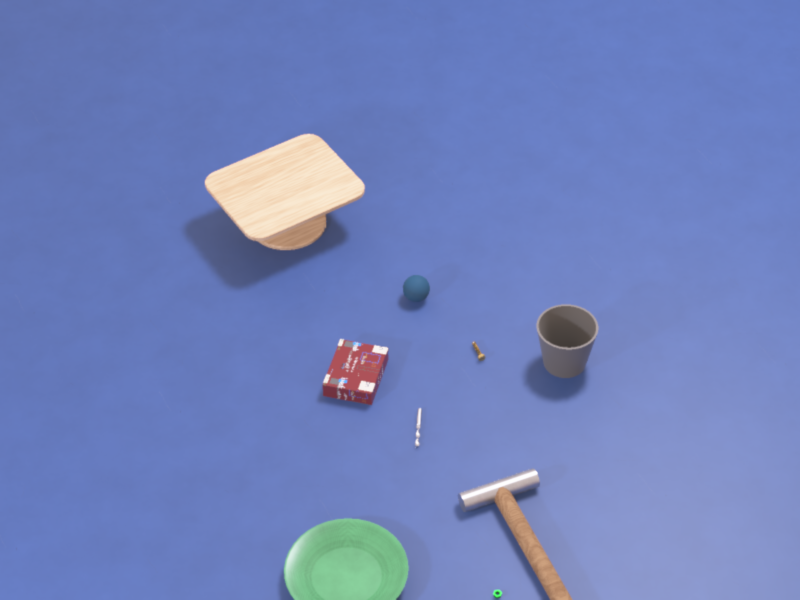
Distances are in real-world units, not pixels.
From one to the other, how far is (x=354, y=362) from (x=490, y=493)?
0.303m

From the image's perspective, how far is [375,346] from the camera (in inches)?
101.17

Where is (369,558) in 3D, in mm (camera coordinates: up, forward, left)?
(-341, 2335, 40)

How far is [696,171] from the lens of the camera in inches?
112.62

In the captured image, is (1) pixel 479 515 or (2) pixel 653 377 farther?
(2) pixel 653 377

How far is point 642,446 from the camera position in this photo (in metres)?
2.465

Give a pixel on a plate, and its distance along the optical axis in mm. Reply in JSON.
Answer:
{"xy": [346, 563], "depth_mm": 2330}

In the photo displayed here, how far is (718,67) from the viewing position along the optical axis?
304.5 cm

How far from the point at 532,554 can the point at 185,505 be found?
47.6 centimetres

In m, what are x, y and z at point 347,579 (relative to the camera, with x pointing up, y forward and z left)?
(-0.365, 2.313, 0.068)

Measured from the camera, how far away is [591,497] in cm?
240.5

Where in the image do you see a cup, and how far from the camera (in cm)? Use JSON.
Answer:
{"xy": [566, 339], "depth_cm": 258.6}

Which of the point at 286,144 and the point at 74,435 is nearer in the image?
the point at 74,435

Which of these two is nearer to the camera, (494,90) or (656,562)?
(656,562)

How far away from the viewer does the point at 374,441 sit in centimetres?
247.9

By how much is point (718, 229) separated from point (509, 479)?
24.38 inches

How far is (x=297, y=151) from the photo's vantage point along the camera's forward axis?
109.51 inches

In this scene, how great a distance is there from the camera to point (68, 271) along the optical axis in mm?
2724

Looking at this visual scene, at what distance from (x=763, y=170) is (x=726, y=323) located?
13.90 inches
